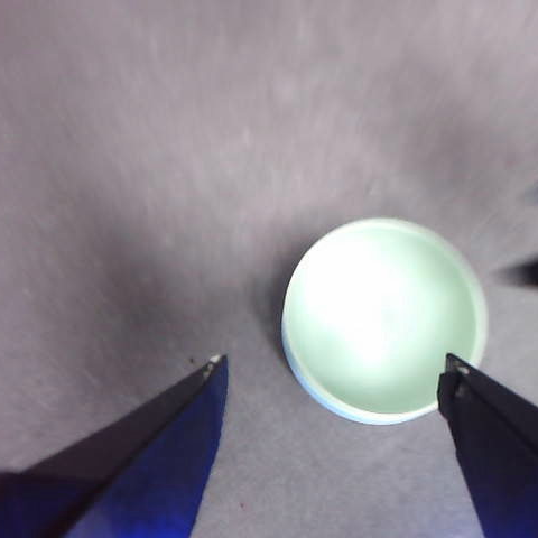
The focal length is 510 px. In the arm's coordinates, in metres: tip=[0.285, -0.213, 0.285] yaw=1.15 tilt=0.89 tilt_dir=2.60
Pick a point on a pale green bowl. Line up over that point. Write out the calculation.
Pale green bowl: at (383, 297)
Going straight down, the gripper lands at: (281, 498)
Error right in the picture ≈ 0.079 m
Error up in the picture ≈ 0.158 m
Picture right, in the arm's axes = (cos(yaw), sin(yaw)) = (cos(1.15), sin(1.15)) = (0.408, 0.913)
Picture up, in the arm's axes = (-sin(yaw), cos(yaw)) = (-0.913, 0.408)
Move = error right × picture right + error up × picture up = 0.079 × (0.408, 0.913) + 0.158 × (-0.913, 0.408) = (-0.112, 0.137) m
Goal = tip + move = (0.285, -0.213) + (-0.112, 0.137) = (0.173, -0.076) m
Length of the move = √((-0.112)² + 0.137²) = 0.177 m
Already lined up (within 0.02 m)? 0.177 ≥ 0.02, so no
